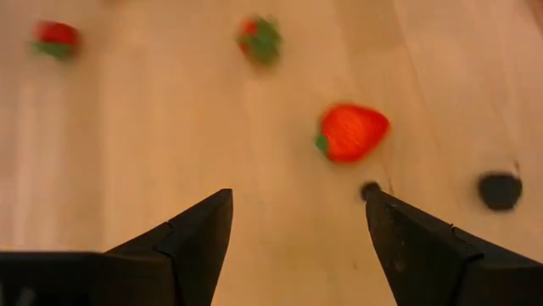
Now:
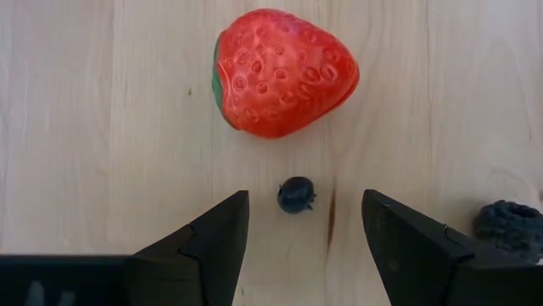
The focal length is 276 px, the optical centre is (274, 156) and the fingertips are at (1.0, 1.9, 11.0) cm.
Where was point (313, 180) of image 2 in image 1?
[378, 183]
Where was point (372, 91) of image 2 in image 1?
[398, 127]
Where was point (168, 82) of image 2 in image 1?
[286, 145]
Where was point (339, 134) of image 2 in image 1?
[386, 155]
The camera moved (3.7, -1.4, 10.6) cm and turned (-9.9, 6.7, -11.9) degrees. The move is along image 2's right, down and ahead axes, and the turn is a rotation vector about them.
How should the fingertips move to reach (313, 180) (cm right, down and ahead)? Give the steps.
Same point in image 1: (378, 183)
Lens distortion: small
With the camera's turn undone = (378, 183) rotated by (9.9, -6.7, 11.9) degrees = (339, 152)
Parallax in y = 152 - 180 = -28 px
Pixels from centre = 152 - 156 = -4 px
Depth = (focal length × move down - pixels from centre × move ahead) / parallax = (276 × (-1.4) - (-4) × 10.6) / (-28) = (-386.4 - (-42.4)) / (-28) = -344 / (-28) = 12.3 cm
Right of the camera = (x - centre x) × depth / focal length = (313 - 274) × 12.3 / 276 = 1.7 cm
Down from the camera = (y - centre y) × depth / focal length = (180 - 156) × 12.3 / 276 = 1.1 cm
From the fingertips = (right, down, depth) - fingertips = (1.7, 1.1, 12.3) - (1.0, 1.9, 11.0) = (0.7, -0.8, 1.3) cm
Between the fingers? no
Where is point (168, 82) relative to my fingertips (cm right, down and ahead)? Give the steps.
Same point in image 1: (286, 145)
Lens distortion: small
With the camera's turn undone = (286, 145) rotated by (9.9, -6.7, 11.9) degrees = (261, 96)
Parallax in x = 261 - 168 = 93 px
Pixels from centre = 261 - 274 = -13 px
Depth = (focal length × move right - pixels from centre × move ahead) / parallax = (276 × 3.7 - (-13) × 10.6) / 93 = (1021.2 - (-137.8)) / 93 = 1159 / 93 = 12.5 cm
Right of the camera = (x - centre x) × depth / focal length = (168 - 274) × 12.5 / 276 = -4.8 cm
Down from the camera = (y - centre y) × depth / focal length = (82 - 156) × 12.5 / 276 = -3.4 cm
From the fingertips = (right, down, depth) - fingertips = (-4.8, -3.4, 12.5) - (1.0, 1.9, 11.0) = (-5.8, -5.3, 1.5) cm
Between the fingers? no
